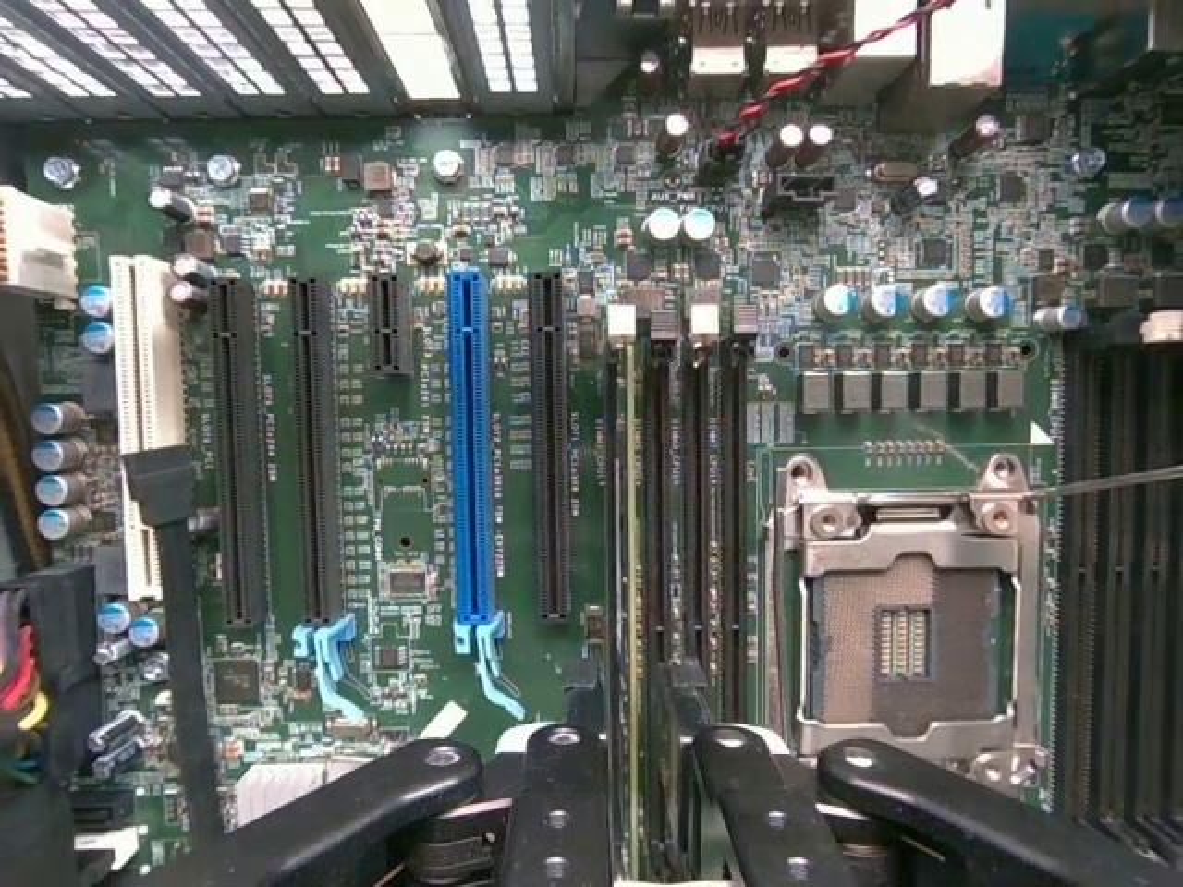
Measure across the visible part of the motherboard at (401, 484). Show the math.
True size ≈ 27.1 cm
Edge pixels: (43, 499), (1059, 458)
Size in the image = √((1059 − 43)² + (499 − 458)²) = 1017 px
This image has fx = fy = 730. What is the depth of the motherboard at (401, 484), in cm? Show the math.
Distance from the camera = focal length × true size / size in the image = 730 × 27.1 / 1017 = 19.5 cm
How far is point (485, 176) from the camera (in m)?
0.192
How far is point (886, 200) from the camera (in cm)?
19.4
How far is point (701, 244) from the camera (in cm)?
19.0
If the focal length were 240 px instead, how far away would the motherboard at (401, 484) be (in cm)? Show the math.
Distance from the camera = focal length × true size / size in the image = 240 × 27.1 / 1017 = 6.4 cm
